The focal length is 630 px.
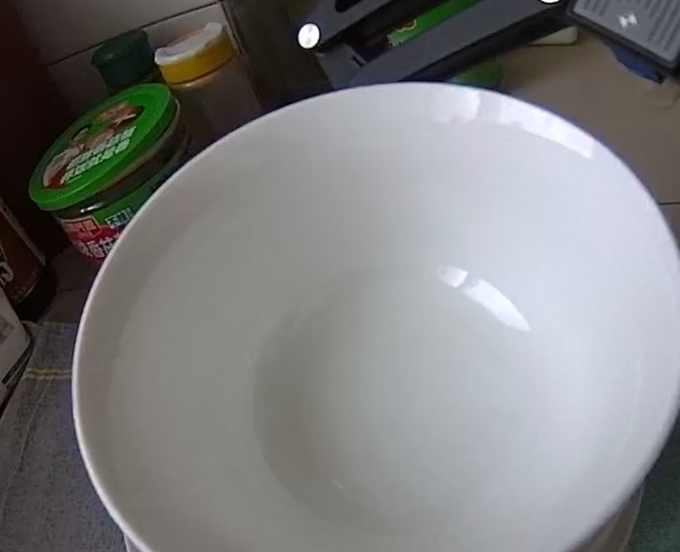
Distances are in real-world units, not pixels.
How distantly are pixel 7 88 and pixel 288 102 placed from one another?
191mm

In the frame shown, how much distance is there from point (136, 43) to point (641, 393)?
1.238ft

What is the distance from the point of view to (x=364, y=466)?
0.127 metres

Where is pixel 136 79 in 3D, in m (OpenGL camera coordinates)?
(-0.132, 0.132, -0.382)

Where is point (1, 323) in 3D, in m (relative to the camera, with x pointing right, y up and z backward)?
(-0.191, -0.018, -0.318)

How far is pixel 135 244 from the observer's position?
0.127 metres

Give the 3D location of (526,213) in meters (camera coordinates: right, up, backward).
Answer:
(0.039, 0.014, -0.130)

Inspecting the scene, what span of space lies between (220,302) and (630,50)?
0.341 feet

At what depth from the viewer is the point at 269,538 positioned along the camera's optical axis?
107mm

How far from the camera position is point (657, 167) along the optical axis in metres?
0.318

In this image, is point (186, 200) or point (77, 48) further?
point (77, 48)

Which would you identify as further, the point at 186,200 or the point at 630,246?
the point at 186,200

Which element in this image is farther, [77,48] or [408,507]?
[77,48]

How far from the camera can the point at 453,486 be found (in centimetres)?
12.0

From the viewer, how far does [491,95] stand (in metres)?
0.127

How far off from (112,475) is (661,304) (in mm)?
96

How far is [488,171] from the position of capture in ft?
0.437

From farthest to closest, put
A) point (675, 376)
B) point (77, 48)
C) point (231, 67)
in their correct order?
point (77, 48)
point (231, 67)
point (675, 376)

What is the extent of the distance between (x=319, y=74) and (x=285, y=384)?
1.008 ft

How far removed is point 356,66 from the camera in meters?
0.161

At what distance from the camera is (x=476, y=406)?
131 mm

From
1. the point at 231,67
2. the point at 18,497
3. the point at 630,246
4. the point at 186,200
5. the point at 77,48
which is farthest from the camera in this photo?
the point at 77,48

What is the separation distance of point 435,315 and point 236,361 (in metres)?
0.047
